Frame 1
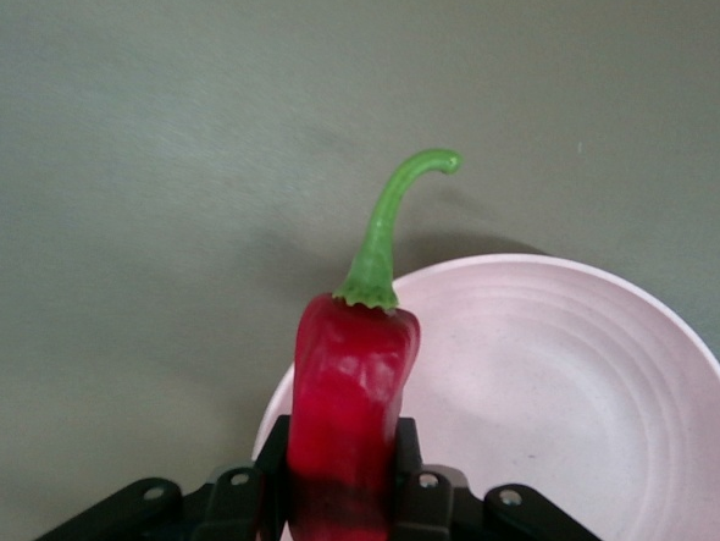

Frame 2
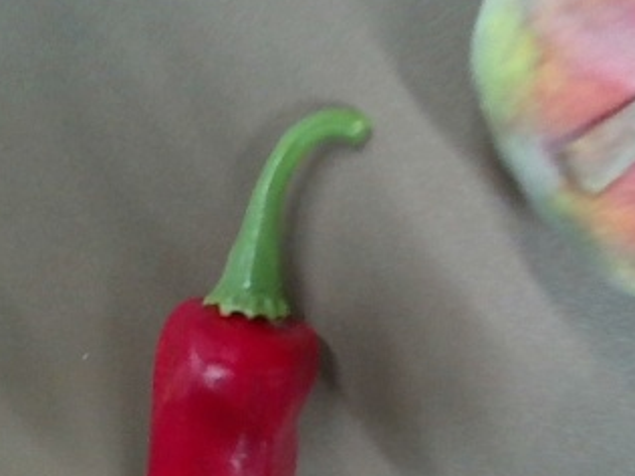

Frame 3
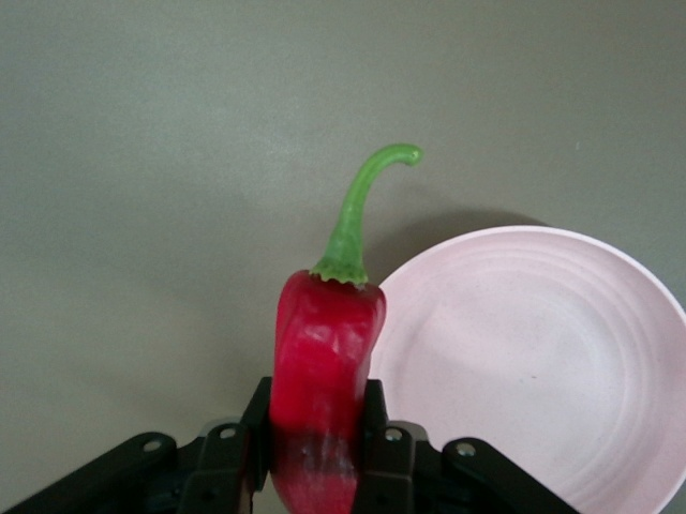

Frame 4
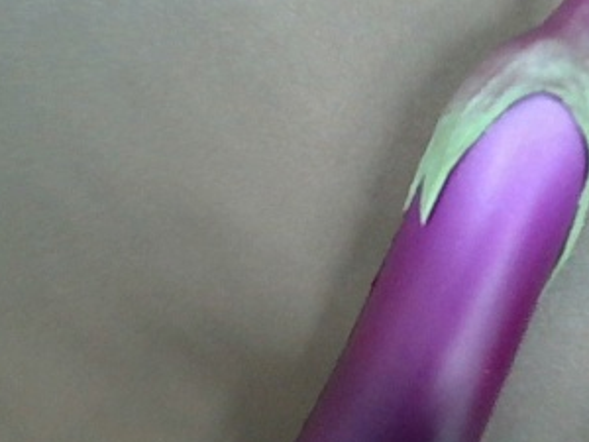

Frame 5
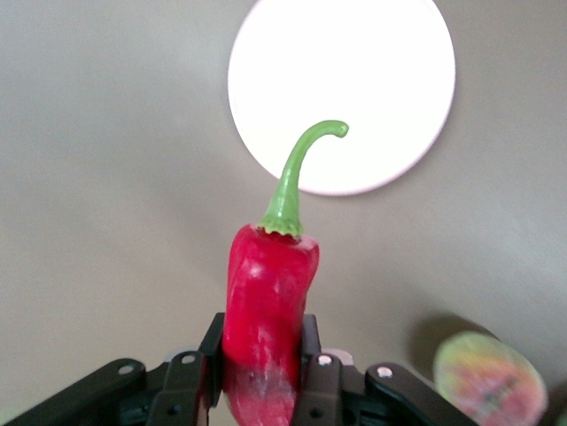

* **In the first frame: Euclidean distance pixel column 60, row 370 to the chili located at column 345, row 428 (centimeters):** 15.5
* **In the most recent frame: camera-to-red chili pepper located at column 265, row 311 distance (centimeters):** 11.6
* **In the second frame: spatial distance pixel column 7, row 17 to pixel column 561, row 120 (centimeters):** 12.8
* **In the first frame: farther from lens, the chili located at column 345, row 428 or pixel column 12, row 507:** pixel column 12, row 507
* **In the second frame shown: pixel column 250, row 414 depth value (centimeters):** 15.2
